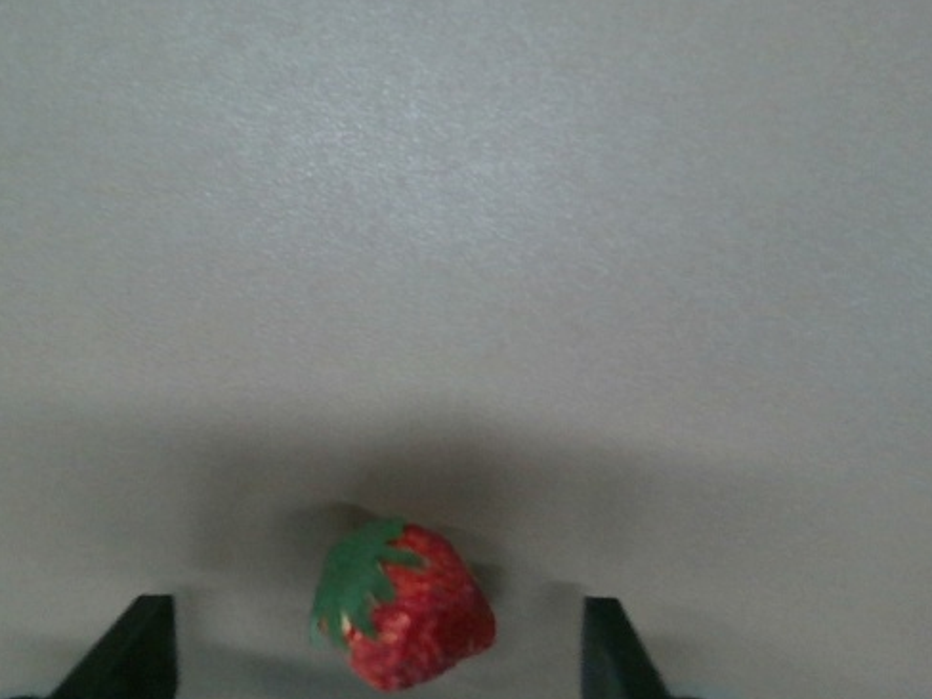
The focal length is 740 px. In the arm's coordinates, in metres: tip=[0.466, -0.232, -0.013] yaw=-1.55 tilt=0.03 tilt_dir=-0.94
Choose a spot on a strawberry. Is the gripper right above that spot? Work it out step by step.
Strawberry: pixel (402, 602)
Where the gripper would land: (379, 618)
Offset right in the picture ≈ 0.005 m
Offset up in the picture ≈ 0.017 m
Picture right, in the arm's axes = (cos(yaw), sin(yaw)) = (cos(-1.55), sin(-1.55)) = (0.021, -1.000)
Picture up, in the arm's axes = (-sin(yaw), cos(yaw)) = (1.000, 0.021)
Move = offset right × picture right + offset up × picture up = 0.005 × (0.021, -1.000) + 0.017 × (1.000, 0.021) = (0.017, -0.005) m
New position = tip + move = (0.466, -0.232) + (0.017, -0.005) = (0.483, -0.237) m
Length of the move = √(0.017² + (-0.005)²) = 0.018 m
Lined up (within 0.02 m)? 0.018 < 0.02, so yes
